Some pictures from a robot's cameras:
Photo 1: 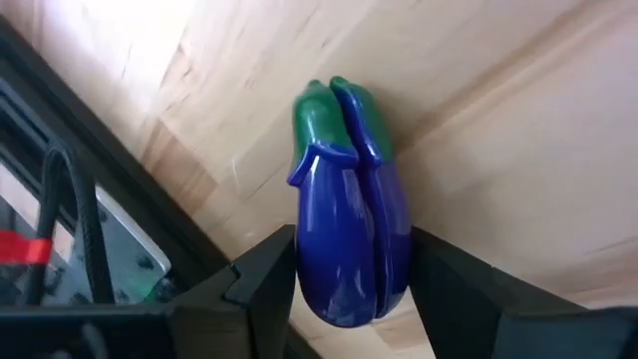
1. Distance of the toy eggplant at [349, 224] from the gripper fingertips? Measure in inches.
1.2
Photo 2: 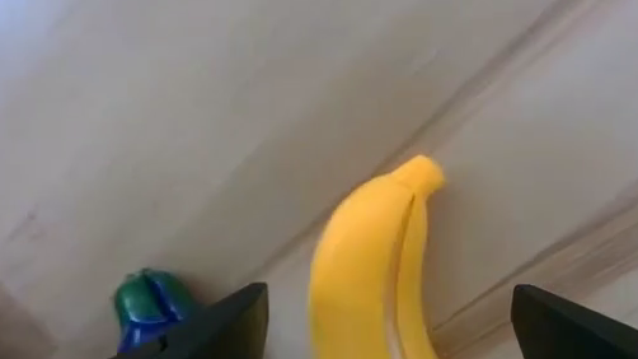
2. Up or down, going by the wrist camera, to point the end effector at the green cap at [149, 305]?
down
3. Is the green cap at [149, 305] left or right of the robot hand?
left
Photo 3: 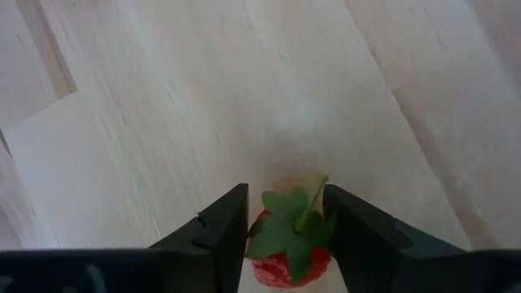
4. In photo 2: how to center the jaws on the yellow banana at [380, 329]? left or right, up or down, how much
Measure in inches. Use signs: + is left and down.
0.1, 0.2
